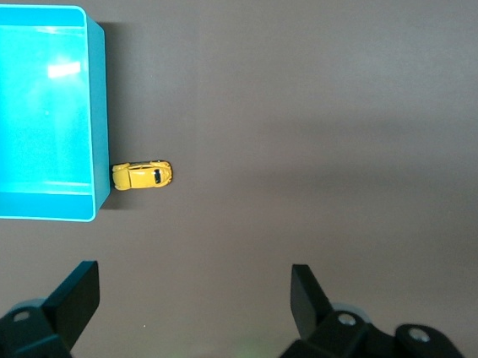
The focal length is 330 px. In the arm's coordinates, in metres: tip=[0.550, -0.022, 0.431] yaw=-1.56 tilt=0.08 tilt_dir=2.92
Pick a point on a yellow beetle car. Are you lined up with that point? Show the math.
Yellow beetle car: at (150, 174)
Going straight down, the gripper lands at: (215, 153)
Gap right in the image ≈ -0.113 m
Gap up in the image ≈ -0.030 m
Image right, in the arm's axes = (cos(yaw), sin(yaw)) = (cos(-1.56), sin(-1.56)) = (0.011, -1.000)
Image up, in the arm's axes = (-sin(yaw), cos(yaw)) = (1.000, 0.011)
Move = gap right · image right + gap up · image up = -0.113 · (0.011, -1.000) + (-0.030) · (1.000, 0.011) = (-0.031, 0.113) m
Goal = tip + move = (0.550, -0.022) + (-0.031, 0.113) = (0.519, 0.091) m
Length of the move = √((-0.031)² + 0.113²) = 0.117 m
Lined up (within 0.02 m)? 0.117 ≥ 0.02, so no
